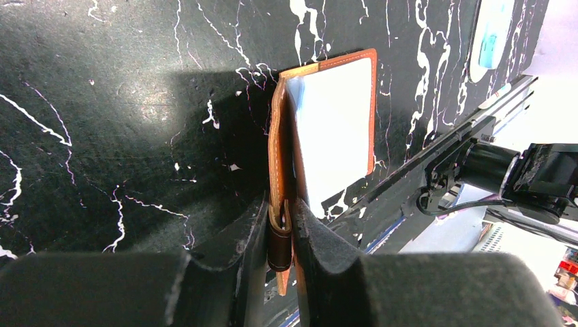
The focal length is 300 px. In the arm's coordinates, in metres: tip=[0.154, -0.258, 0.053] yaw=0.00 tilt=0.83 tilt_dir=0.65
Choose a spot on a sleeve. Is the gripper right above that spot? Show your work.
Sleeve: pixel (372, 109)
Where the gripper would land: (236, 175)
Gap right in the picture ~ 0.130 m
Gap up in the picture ~ 0.021 m
Picture right, in the arm's axes = (cos(yaw), sin(yaw)) = (cos(0.00), sin(0.00)) = (1.000, 0.000)
Picture up, in the arm's axes = (-sin(yaw), cos(yaw)) = (0.000, 1.000)
Move = gap right * picture right + gap up * picture up = 0.130 * (1.000, 0.000) + 0.021 * (0.000, 1.000) = (0.130, 0.021) m
New position = tip + move = (0.154, -0.258) + (0.130, 0.021) = (0.284, -0.237) m
Distance to move = sqrt(0.130**2 + 0.021**2) = 0.132 m
Lined up (within 0.02 m)? 0.132 >= 0.02, so no
